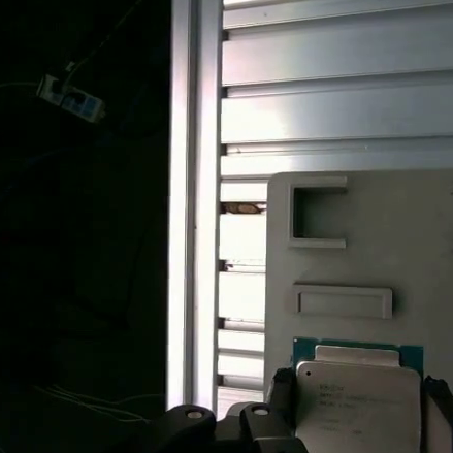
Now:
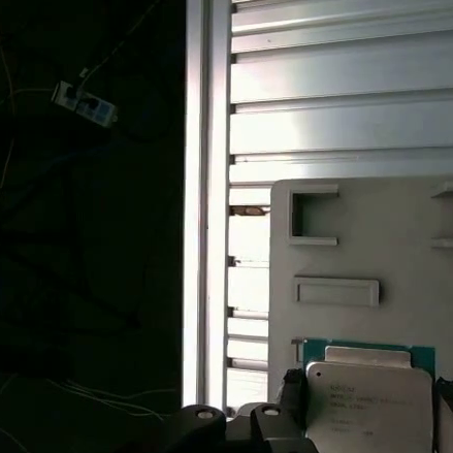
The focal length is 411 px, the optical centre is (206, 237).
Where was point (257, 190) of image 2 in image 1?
[252, 184]
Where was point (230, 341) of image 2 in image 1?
[221, 355]
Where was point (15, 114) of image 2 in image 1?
out of view
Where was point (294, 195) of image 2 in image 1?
[296, 190]
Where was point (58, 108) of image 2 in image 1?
[43, 103]
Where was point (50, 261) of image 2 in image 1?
[34, 262]
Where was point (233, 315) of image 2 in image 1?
[224, 326]
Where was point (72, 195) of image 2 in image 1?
[58, 193]
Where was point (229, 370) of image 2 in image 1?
[220, 389]
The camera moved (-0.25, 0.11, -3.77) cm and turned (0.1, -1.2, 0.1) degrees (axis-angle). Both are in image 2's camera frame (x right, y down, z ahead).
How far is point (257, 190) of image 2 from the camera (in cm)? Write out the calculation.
In image 1: (252, 184)
Lens distortion: small
Without the rotation = (252, 184) rotated by (-0.1, 1.2, -0.1) degrees = (261, 185)
Parallax in y = 185 − 190 = -5 px, too small to triangulate
Depth by eye ≈ 30.5 cm
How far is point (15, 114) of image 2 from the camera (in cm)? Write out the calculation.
In image 1: out of view, so can't triangulate
Depth by eye ≈ 133.8 cm
